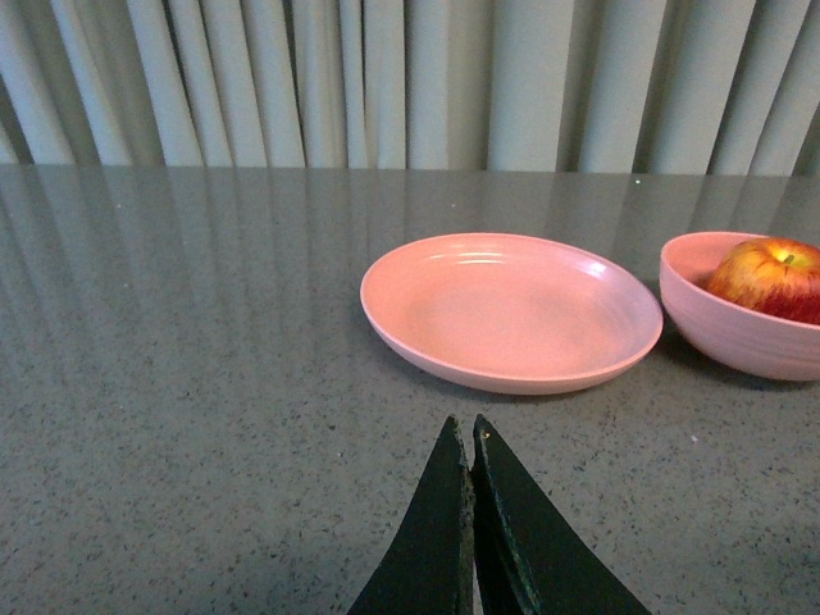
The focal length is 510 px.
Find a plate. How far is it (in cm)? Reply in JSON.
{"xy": [500, 313], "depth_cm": 36.2}
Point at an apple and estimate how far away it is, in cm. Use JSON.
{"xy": [766, 274], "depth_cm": 29.7}
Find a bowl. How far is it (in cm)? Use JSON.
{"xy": [761, 345], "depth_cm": 26.7}
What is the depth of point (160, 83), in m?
0.649
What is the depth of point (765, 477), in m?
0.241
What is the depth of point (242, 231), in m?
0.507
